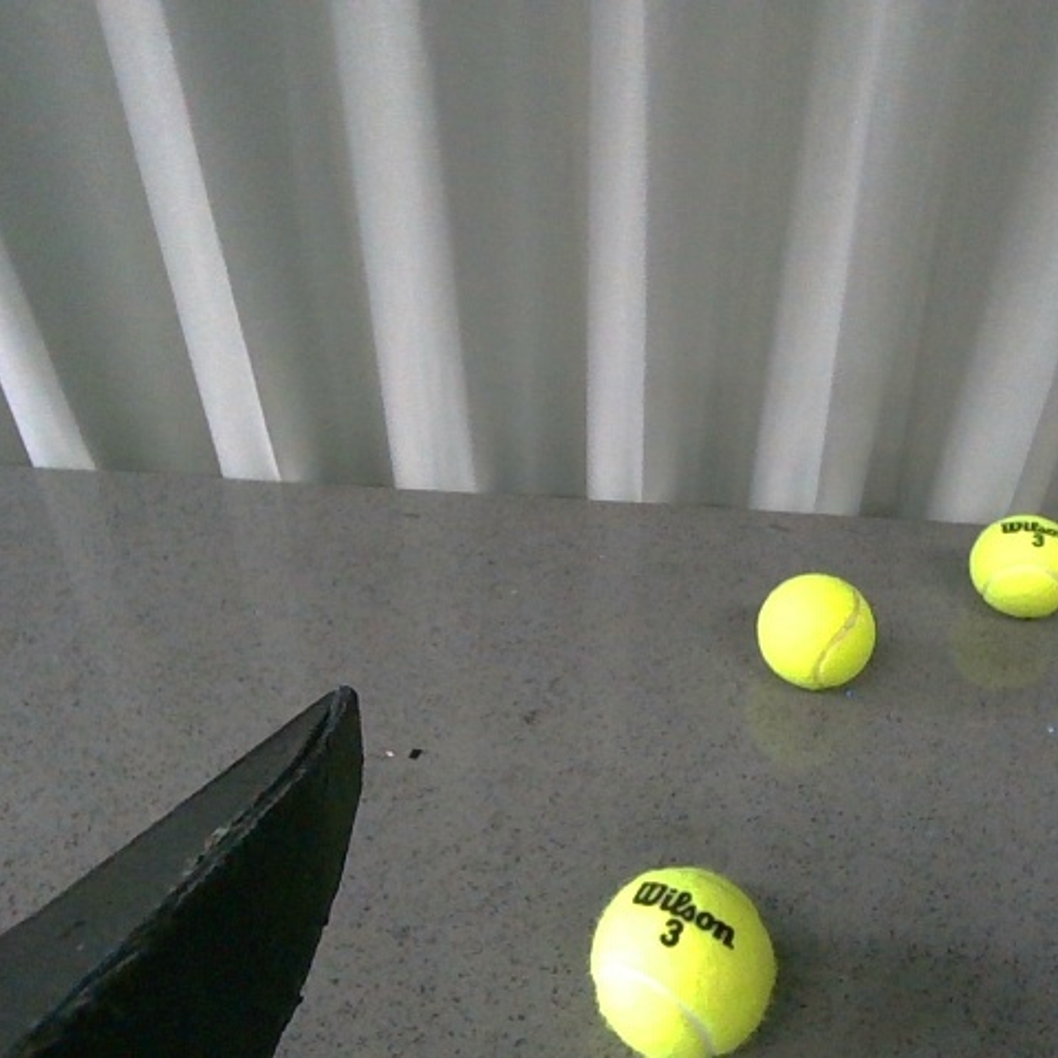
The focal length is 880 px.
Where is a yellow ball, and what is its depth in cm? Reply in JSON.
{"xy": [682, 959], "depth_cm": 30.3}
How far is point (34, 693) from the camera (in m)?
0.482
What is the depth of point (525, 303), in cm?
63.7
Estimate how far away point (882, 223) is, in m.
0.569
